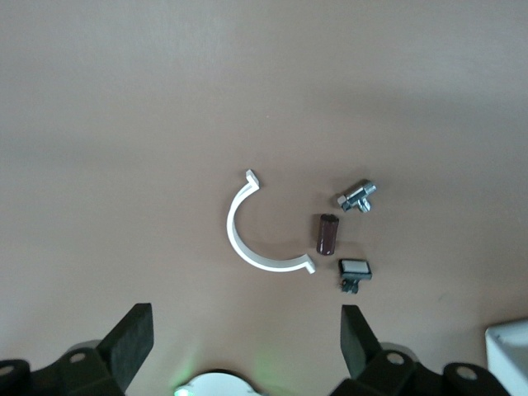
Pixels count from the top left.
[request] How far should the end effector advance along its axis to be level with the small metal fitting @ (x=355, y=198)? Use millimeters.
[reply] 322 millimeters
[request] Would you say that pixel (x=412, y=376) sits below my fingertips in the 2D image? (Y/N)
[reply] Y
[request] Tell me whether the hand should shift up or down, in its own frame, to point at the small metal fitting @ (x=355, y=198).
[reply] up
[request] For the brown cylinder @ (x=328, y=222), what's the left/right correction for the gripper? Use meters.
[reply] 0.105 meters to the right
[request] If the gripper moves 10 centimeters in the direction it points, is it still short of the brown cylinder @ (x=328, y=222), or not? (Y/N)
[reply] Y
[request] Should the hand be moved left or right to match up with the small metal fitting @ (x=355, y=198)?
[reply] right
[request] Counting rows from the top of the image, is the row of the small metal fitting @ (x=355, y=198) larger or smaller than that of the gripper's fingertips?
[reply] smaller
